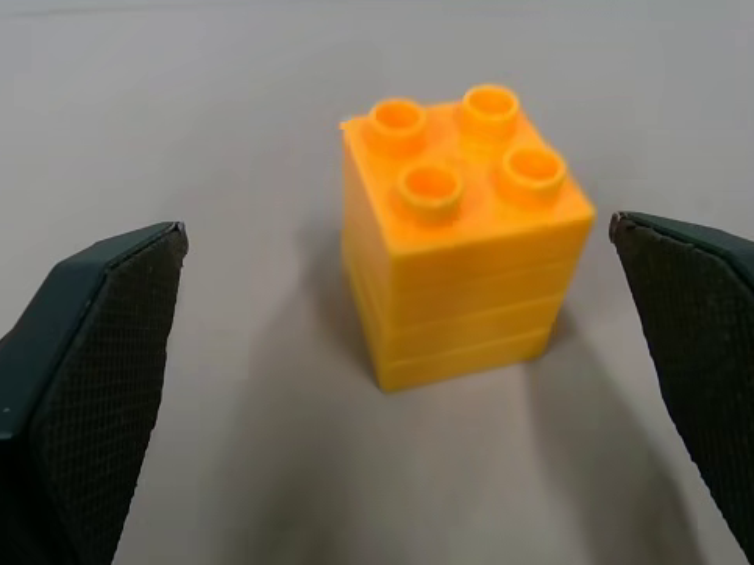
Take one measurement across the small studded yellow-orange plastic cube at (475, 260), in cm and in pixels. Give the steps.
Physical size ~ 4.9 cm
Edge pixels: (438, 105), (500, 365)
Size in pixels = sqrt((500 - 438)**2 + (365 - 105)**2) = 267 px
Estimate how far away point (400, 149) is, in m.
0.101
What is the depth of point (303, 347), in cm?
11.7
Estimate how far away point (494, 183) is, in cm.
9.8
